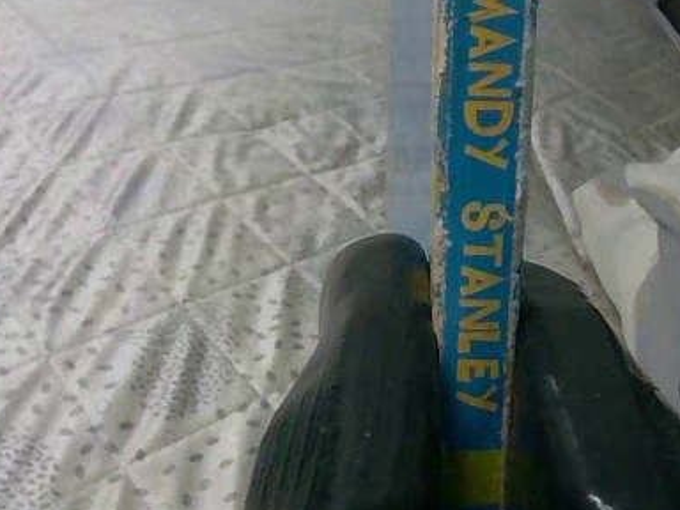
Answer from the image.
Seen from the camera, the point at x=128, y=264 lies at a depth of 563 mm.
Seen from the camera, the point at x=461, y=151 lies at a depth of 65 mm.
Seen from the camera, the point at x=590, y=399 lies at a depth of 63 mm.
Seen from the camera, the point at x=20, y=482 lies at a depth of 423 mm.
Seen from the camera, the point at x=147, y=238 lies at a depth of 588 mm.
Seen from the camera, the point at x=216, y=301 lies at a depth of 549 mm.
